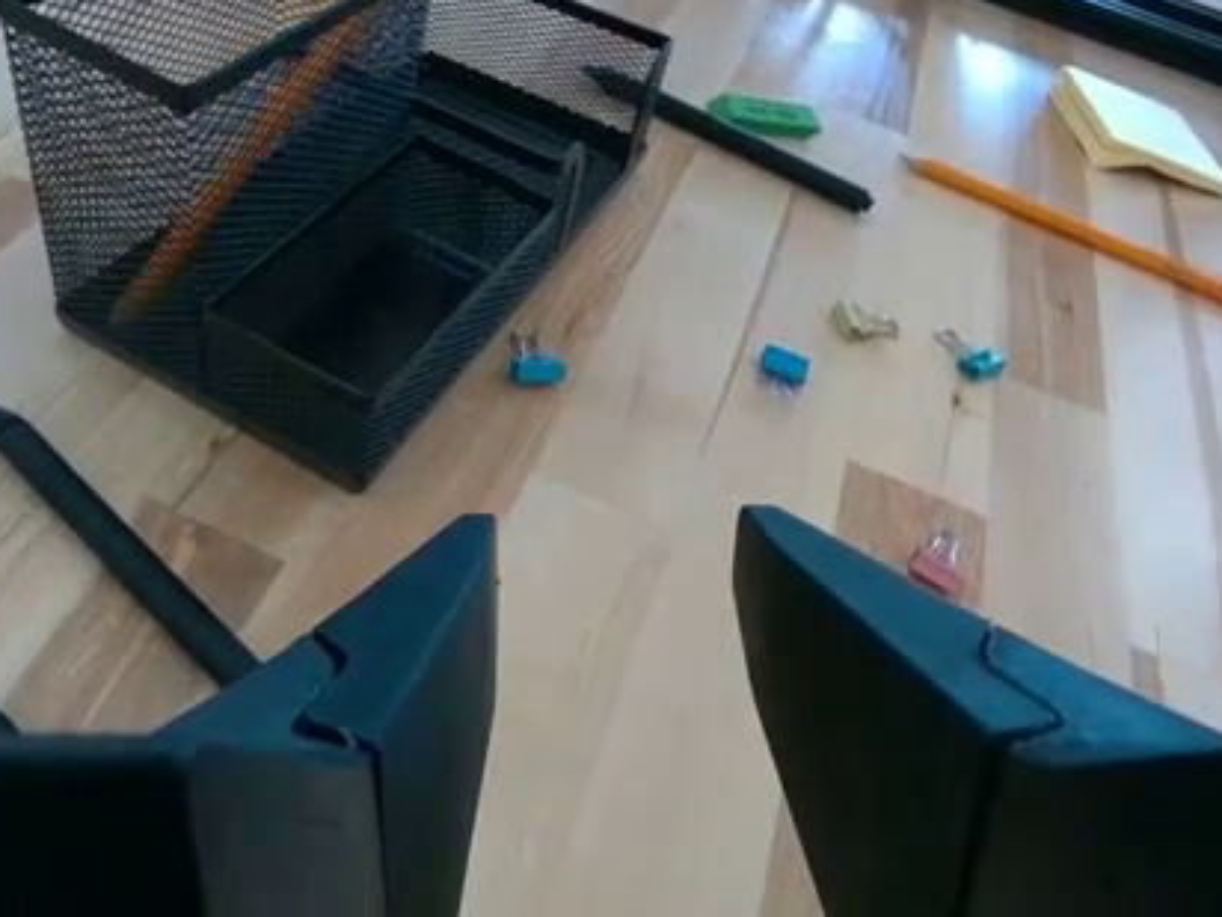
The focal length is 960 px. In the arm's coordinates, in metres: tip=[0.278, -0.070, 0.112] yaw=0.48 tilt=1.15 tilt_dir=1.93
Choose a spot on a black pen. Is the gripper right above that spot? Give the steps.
Black pen: at (129, 547)
Where the gripper would land: (431, 902)
Offset right in the picture ~ -0.078 m
Offset up in the picture ~ 0.069 m
Picture right, in the arm's axes = (cos(yaw), sin(yaw)) = (cos(0.48), sin(0.48)) = (0.887, 0.462)
Picture up, in the arm's axes = (-sin(yaw), cos(yaw)) = (-0.462, 0.887)
Move = offset right * picture right + offset up * picture up = -0.078 * (0.887, 0.462) + 0.069 * (-0.462, 0.887) = (-0.101, 0.025) m
Target = tip + move = (0.278, -0.070) + (-0.101, 0.025) = (0.177, -0.045) m
Length of the move = sqrt((-0.101)**2 + 0.025**2) = 0.104 m
Lined up (within 0.02 m)? 0.104 >= 0.02, so no
